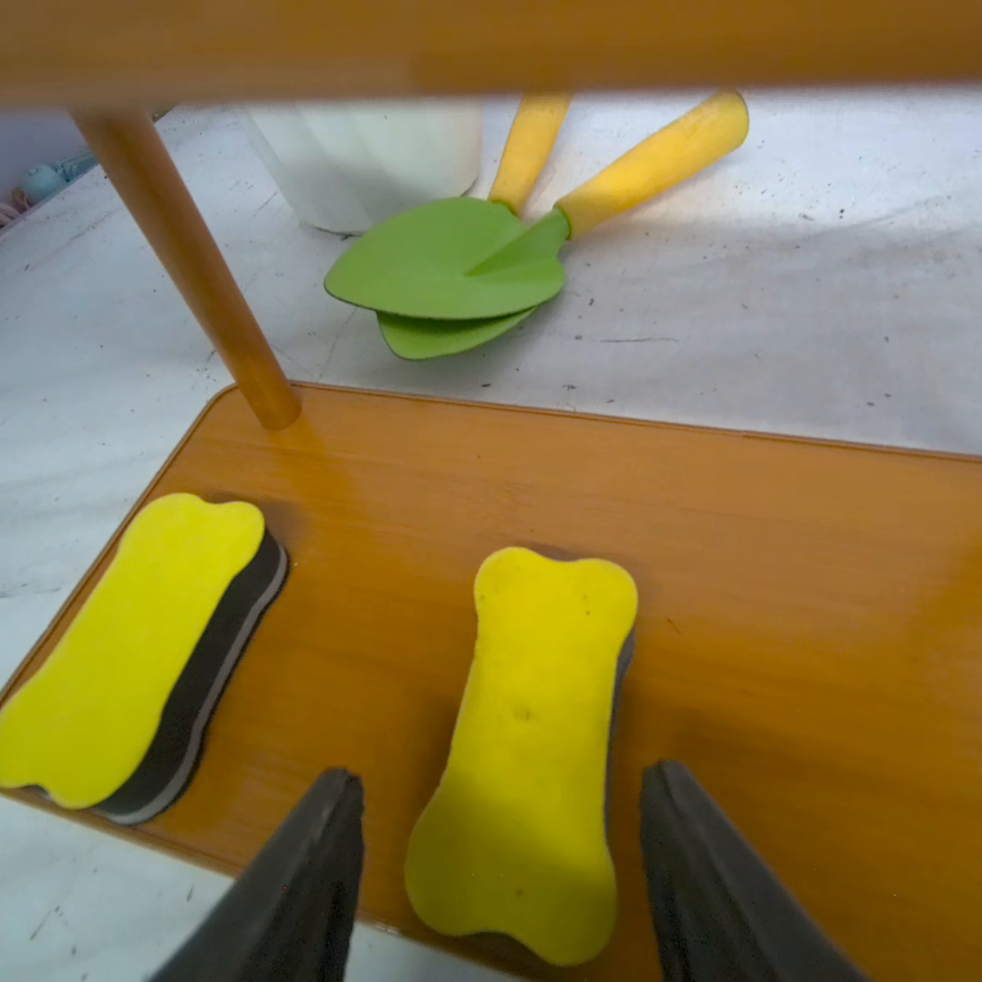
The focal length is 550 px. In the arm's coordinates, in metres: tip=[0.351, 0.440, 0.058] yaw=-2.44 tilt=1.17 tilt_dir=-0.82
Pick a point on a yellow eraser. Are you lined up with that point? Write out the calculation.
Yellow eraser: at (508, 850)
Going straight down, the gripper lands at: (505, 806)
Gap right in the picture ≈ 0.001 m
Gap up in the picture ≈ -0.007 m
Picture right, in the arm's axes = (cos(yaw), sin(yaw)) = (cos(-2.44), sin(-2.44)) = (-0.764, -0.645)
Picture up, in the arm's axes = (-sin(yaw), cos(yaw)) = (0.645, -0.764)
Move = gap right × picture right + gap up × picture up = 0.001 × (-0.764, -0.645) + (-0.007) × (0.645, -0.764) = (-0.005, 0.005) m
Target = tip + move = (0.351, 0.440) + (-0.005, 0.005) = (0.346, 0.445) m
Distance to move = √((-0.005)² + 0.005²) = 0.007 m
Lined up (within 0.02 m)? 0.007 < 0.02, so yes
